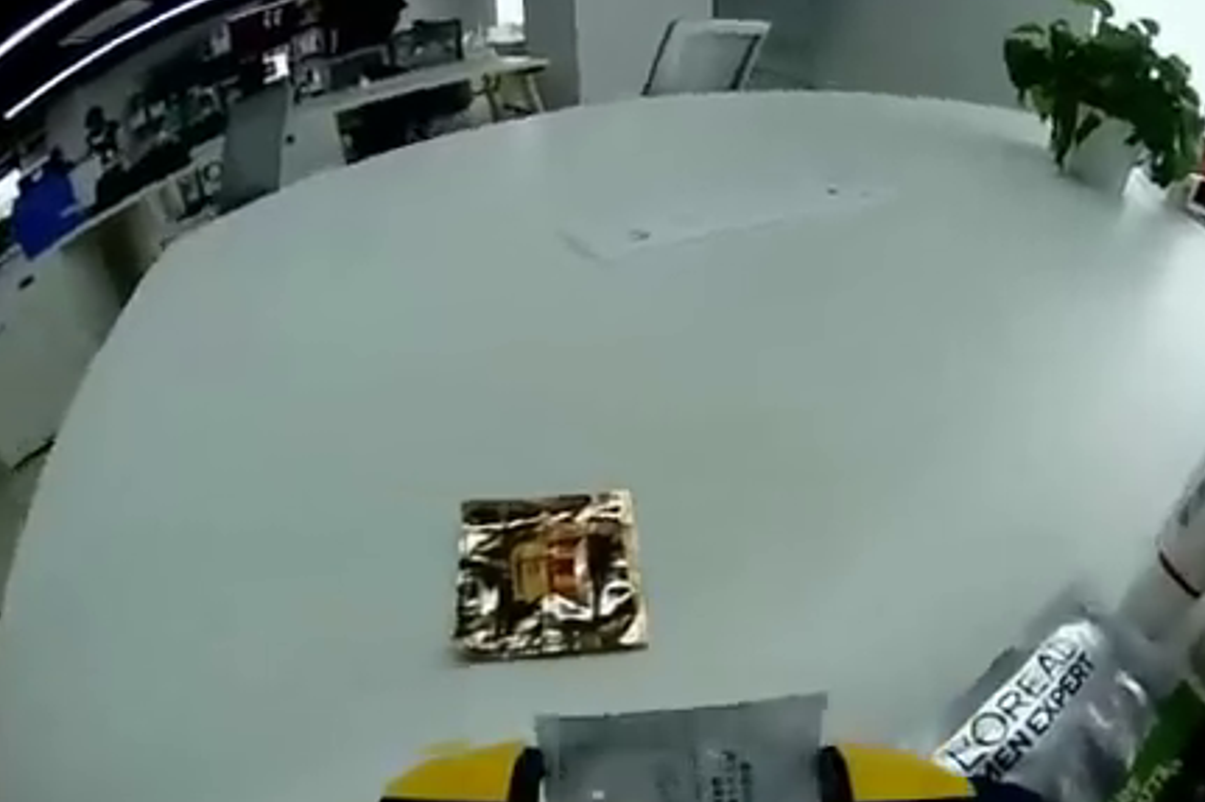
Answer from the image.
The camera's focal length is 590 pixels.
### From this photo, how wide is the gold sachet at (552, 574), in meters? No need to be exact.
roughly 0.06 meters

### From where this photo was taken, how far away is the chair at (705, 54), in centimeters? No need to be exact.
It's roughly 95 centimeters from the lens.

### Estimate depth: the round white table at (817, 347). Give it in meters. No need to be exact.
Around 0.29 meters.

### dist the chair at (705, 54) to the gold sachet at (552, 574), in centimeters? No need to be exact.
Around 117 centimeters, point to point.

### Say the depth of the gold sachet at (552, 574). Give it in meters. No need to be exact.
I'd estimate 0.20 meters.

